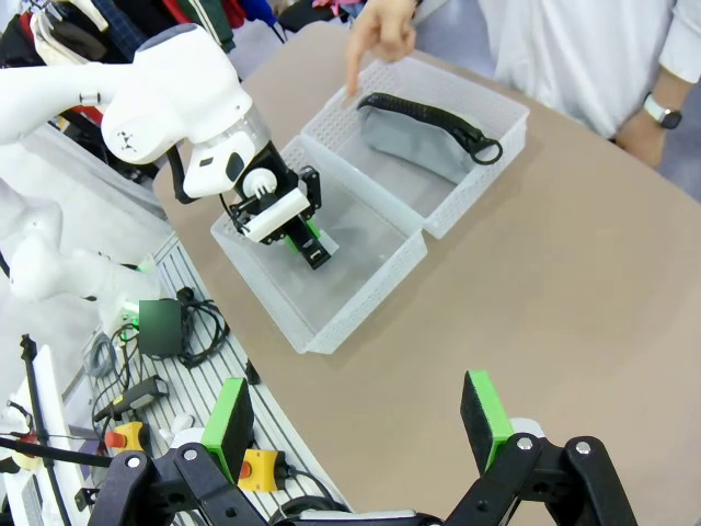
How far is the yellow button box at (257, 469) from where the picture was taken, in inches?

The yellow button box at (257, 469) sits about 23.3 inches away.

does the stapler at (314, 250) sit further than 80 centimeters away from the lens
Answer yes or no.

No.

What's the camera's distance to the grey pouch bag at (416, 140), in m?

Roughly 0.547 meters from the viewpoint.

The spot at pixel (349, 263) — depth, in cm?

Close to 56.9 centimeters.

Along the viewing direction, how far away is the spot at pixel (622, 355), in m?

Somewhere near 0.370 meters.

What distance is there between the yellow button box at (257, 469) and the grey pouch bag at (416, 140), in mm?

About 573 millimeters apart.

